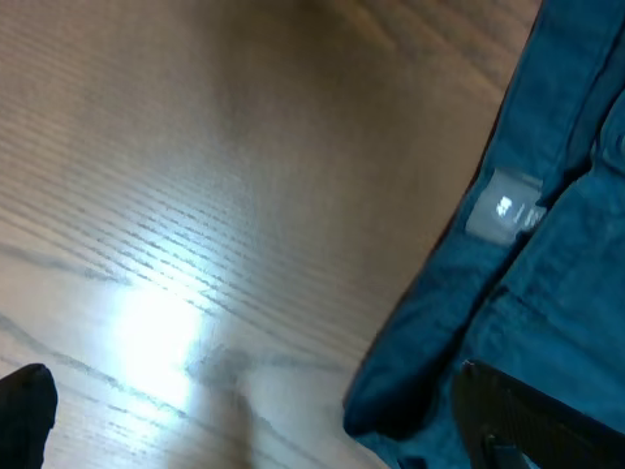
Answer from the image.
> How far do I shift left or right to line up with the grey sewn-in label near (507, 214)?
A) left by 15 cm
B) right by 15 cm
B) right by 15 cm
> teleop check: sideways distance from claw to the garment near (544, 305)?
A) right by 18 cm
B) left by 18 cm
A) right by 18 cm
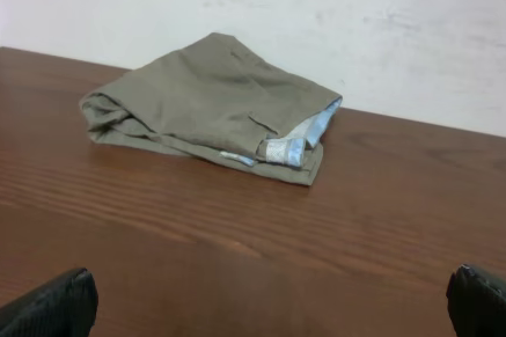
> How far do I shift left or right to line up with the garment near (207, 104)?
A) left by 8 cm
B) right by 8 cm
A) left by 8 cm
